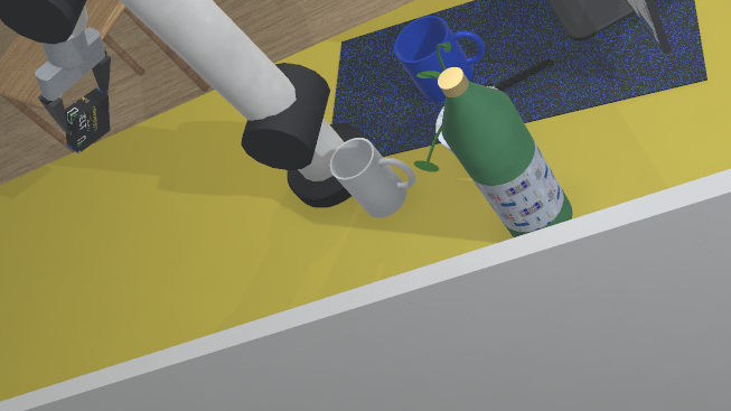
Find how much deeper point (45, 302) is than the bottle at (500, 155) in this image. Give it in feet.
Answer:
approx. 1.9 feet
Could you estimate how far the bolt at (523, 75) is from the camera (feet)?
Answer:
approx. 4.4 feet
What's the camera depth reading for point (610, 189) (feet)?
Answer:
approx. 3.9 feet
